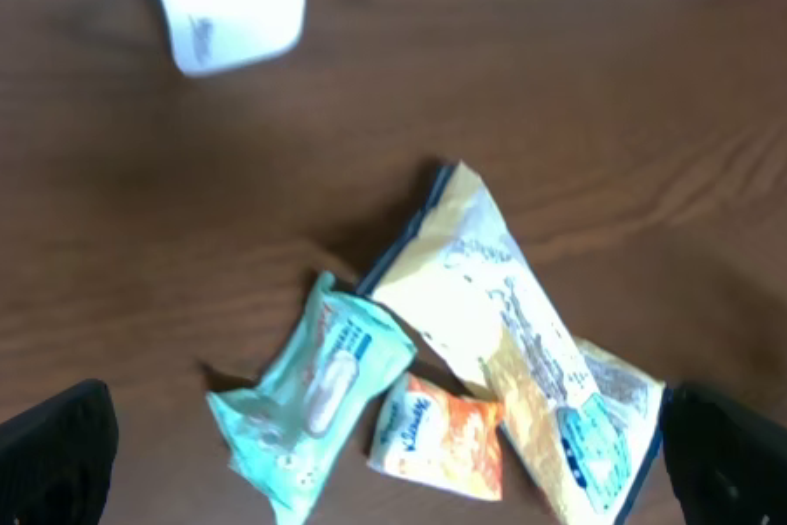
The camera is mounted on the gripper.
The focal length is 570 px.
In this image, is the orange-red packet narrower than 0.064 m? True or false?

true

length the orange-red packet please
Give it in m.

approximately 0.068 m

what is distance of the orange-red packet to the camera
Give it in m.

approximately 0.292 m

